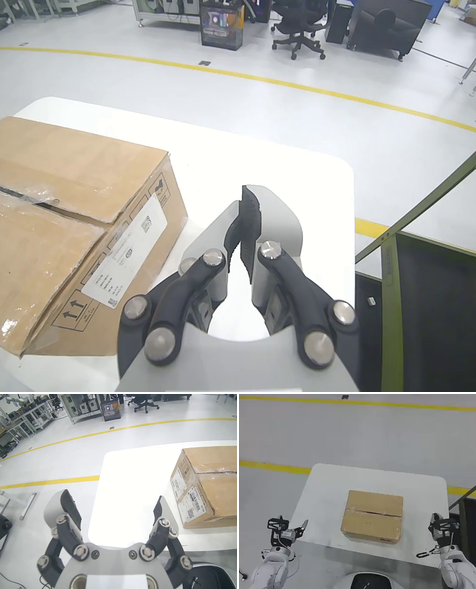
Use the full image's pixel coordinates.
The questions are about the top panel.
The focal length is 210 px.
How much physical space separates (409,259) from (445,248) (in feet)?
0.388

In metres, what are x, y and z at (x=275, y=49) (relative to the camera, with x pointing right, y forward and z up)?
(0.463, 2.634, 1.842)

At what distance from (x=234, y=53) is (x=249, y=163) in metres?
2.569

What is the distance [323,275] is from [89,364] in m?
0.362

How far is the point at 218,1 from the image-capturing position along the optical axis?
2.516 meters

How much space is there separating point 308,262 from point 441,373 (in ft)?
1.427

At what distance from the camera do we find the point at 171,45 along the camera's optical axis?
2561 millimetres

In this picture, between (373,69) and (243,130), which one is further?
(373,69)

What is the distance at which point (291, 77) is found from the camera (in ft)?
7.185

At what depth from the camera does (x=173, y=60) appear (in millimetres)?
2304

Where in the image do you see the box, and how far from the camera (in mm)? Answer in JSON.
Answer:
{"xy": [60, 225], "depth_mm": 205}

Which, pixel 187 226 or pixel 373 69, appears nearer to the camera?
pixel 187 226

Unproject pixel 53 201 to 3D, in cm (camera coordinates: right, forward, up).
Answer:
(-19.8, 22.1, -0.6)

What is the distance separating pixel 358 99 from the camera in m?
2.008

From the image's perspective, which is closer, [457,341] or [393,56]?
[457,341]

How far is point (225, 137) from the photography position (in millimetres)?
550

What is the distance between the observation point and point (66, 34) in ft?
9.129

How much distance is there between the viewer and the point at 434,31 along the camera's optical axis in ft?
12.493
